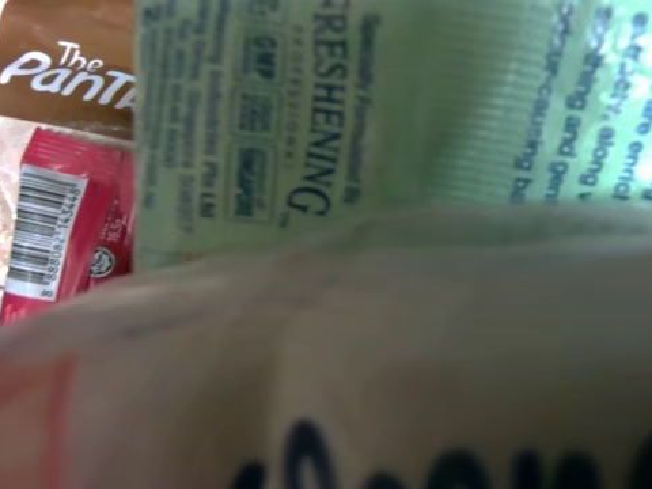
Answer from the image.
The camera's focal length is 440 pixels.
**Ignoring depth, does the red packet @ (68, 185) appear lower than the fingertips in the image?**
No.

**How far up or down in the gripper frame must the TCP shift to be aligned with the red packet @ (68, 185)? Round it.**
0.04 m up.

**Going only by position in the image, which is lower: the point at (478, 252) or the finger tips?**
The finger tips.

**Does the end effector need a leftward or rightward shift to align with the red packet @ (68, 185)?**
Left.

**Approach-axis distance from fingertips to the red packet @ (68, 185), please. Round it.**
0.04 m.

